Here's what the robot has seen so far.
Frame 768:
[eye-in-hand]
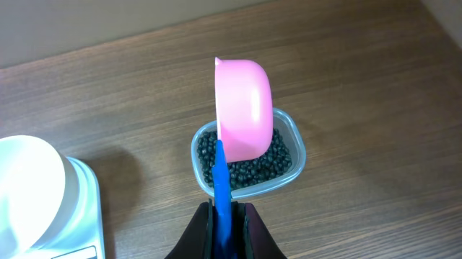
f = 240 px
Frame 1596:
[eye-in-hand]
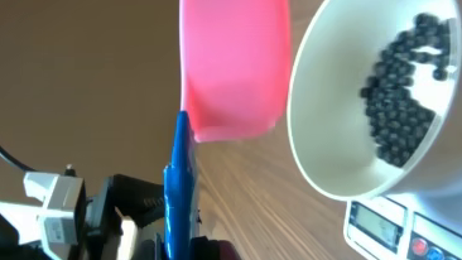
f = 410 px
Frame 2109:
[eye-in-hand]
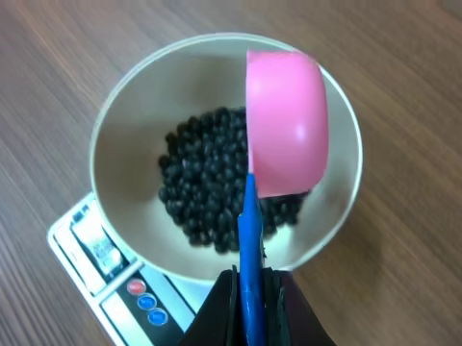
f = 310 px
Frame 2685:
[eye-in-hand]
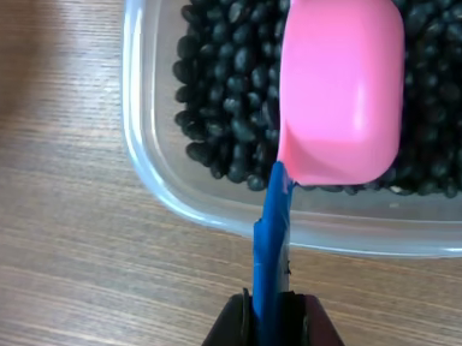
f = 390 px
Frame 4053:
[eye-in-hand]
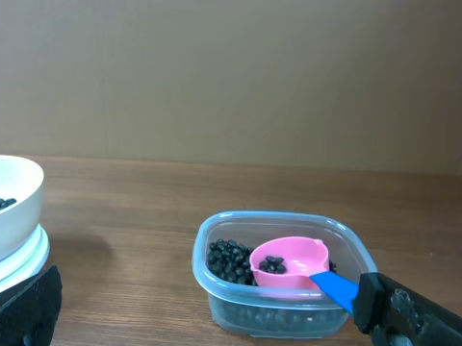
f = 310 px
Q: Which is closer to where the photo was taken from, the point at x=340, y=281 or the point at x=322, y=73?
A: point at x=340, y=281
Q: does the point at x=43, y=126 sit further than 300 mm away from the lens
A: Yes.
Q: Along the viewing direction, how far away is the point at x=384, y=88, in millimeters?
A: 584
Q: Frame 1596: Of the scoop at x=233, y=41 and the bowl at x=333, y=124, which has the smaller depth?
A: scoop
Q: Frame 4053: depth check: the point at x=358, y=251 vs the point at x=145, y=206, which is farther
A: point at x=145, y=206
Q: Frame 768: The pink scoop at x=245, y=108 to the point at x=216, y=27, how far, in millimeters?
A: 447
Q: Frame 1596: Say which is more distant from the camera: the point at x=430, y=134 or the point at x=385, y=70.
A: point at x=385, y=70
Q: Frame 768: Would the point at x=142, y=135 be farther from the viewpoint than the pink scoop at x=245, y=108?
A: Yes.
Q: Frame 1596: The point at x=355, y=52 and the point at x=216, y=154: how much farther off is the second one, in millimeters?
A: 475
